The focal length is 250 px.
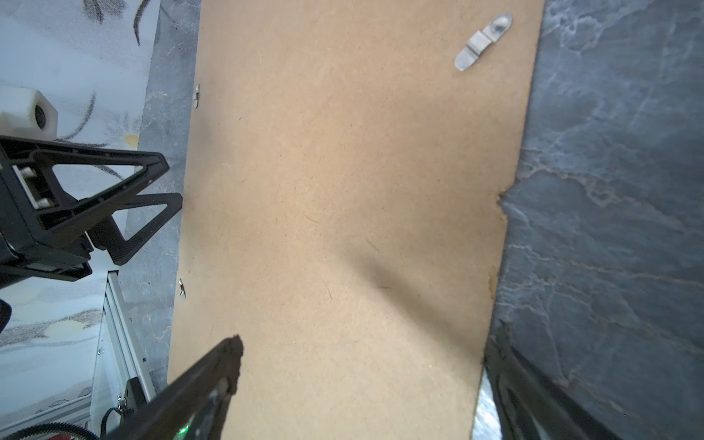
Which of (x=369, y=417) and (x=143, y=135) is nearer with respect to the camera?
(x=369, y=417)

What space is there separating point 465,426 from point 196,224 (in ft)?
0.872

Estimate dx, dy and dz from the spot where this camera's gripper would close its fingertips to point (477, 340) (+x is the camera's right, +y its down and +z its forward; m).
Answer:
(0.047, -0.002, 0.004)

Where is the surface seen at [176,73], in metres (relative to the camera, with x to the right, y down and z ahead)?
(-0.223, -0.155, 0.298)

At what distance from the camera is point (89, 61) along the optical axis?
0.345 metres

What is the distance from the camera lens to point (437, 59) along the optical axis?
0.111m

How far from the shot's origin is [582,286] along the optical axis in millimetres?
82

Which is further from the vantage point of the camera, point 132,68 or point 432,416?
point 132,68

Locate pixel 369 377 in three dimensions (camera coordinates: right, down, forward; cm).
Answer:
(0.4, 7.9, 12.6)

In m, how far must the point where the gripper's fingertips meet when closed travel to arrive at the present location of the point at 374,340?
0.033

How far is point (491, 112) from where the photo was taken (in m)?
0.098

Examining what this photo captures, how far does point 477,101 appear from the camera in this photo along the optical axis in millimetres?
101

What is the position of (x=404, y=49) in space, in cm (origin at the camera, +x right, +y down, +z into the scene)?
(2.1, -7.3, 12.0)

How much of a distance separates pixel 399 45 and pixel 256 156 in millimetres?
126

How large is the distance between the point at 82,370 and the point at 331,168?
712 mm

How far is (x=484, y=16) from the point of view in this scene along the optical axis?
100mm

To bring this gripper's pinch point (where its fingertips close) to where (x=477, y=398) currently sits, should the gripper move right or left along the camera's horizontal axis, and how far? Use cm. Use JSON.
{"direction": "right", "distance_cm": 4.7}

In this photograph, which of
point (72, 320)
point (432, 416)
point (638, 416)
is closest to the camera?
point (638, 416)

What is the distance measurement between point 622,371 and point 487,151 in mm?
78

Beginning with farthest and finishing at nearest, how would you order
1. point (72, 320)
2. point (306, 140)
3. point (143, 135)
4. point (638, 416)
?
point (72, 320), point (143, 135), point (306, 140), point (638, 416)

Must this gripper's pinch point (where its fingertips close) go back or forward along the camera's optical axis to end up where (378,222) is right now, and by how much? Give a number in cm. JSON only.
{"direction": "forward", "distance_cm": 3.2}

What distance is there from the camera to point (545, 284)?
0.088 meters

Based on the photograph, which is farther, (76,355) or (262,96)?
(76,355)

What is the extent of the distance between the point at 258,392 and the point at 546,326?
19.0 centimetres

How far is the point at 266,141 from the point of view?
0.182 metres

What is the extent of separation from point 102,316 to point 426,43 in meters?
0.685

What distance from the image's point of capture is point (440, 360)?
0.106 m
